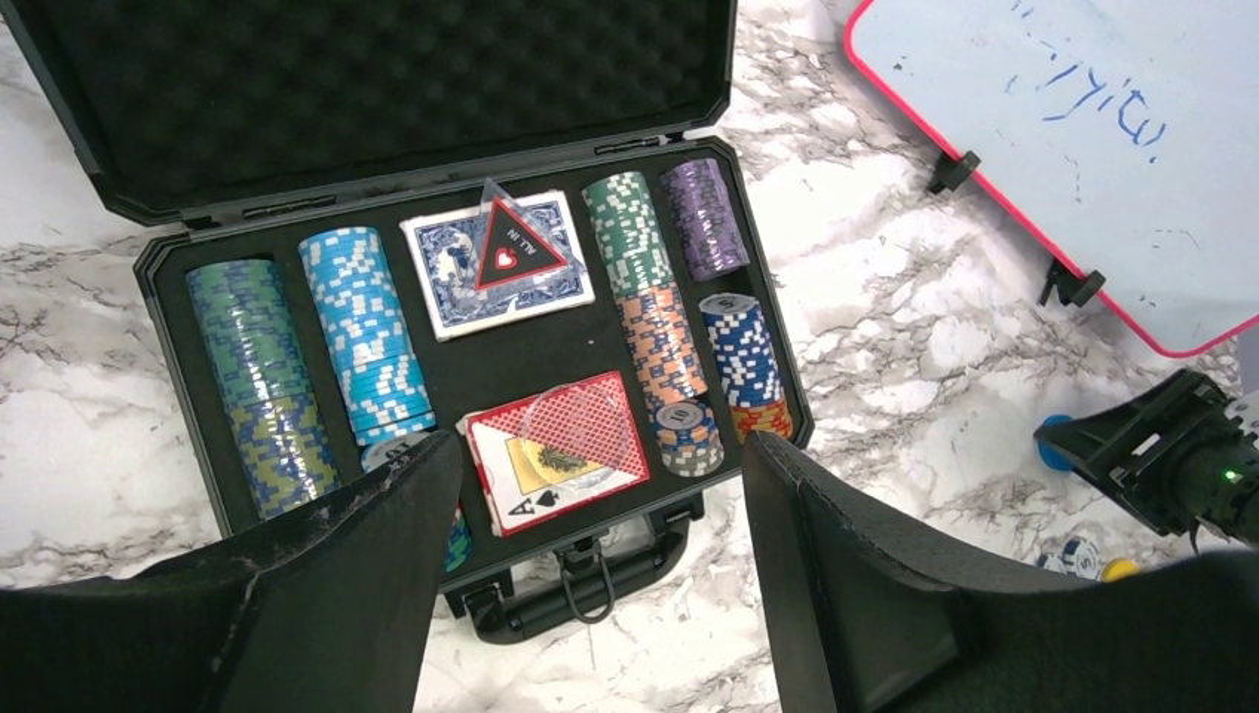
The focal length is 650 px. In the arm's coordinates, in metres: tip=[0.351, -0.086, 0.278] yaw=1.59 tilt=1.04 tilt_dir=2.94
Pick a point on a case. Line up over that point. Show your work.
Case: at (276, 119)
Spot straight below the gripper: (483, 445)
Error right in the picture ≈ -0.105 m
Error up in the picture ≈ 0.159 m
Picture right, in the arm's axes = (cos(yaw), sin(yaw)) = (cos(1.59), sin(1.59)) = (-0.019, 1.000)
Picture up, in the arm's axes = (-sin(yaw), cos(yaw)) = (-1.000, -0.019)
Move = error right × picture right + error up × picture up = -0.105 × (-0.019, 1.000) + 0.159 × (-1.000, -0.019) = (-0.157, -0.108) m
Goal = tip + move = (0.351, -0.086) + (-0.157, -0.108) = (0.194, -0.194) m
Length of the move = √((-0.157)² + (-0.108)²) = 0.191 m
Already lined up (within 0.02 m)? 0.191 ≥ 0.02, so no
